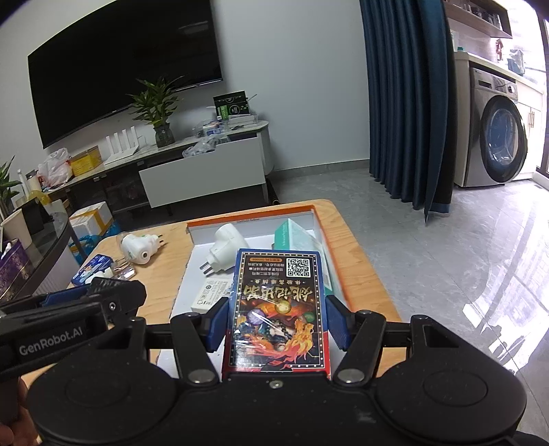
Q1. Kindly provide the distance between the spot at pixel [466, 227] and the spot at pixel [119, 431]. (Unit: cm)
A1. approximately 139.0 centimetres

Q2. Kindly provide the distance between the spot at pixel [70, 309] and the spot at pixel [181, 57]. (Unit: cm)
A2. approximately 154.9 centimetres

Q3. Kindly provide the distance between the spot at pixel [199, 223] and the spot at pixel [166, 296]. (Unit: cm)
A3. approximately 14.7 centimetres

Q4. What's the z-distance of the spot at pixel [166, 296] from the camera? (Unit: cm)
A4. approximately 35.8 centimetres

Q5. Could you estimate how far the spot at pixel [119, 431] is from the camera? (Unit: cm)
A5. approximately 3.3 centimetres

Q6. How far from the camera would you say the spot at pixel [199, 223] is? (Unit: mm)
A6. approximately 444 millimetres

